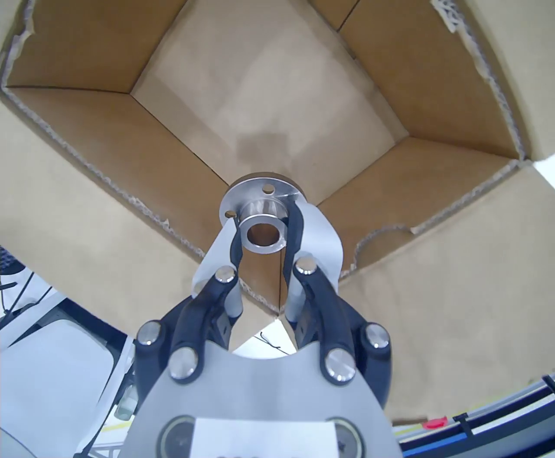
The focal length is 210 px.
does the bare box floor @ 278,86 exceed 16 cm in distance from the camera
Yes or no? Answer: Yes
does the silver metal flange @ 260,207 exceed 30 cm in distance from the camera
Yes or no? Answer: No
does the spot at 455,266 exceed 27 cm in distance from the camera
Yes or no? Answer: No
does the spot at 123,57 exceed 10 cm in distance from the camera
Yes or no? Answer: Yes
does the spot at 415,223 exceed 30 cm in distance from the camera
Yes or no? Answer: No
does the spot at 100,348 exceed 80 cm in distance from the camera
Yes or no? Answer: No
